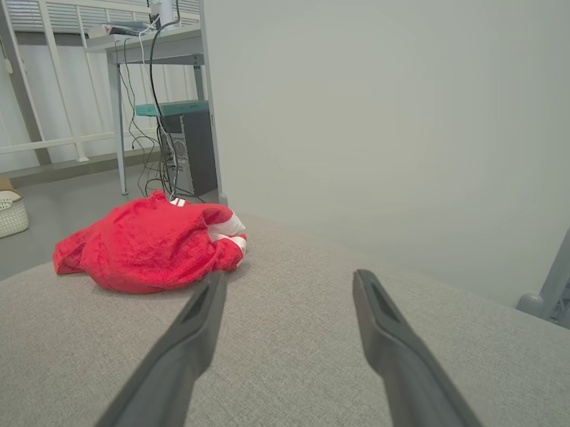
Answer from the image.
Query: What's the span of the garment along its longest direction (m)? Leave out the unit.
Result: 0.248
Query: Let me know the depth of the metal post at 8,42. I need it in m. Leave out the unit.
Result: 1.662
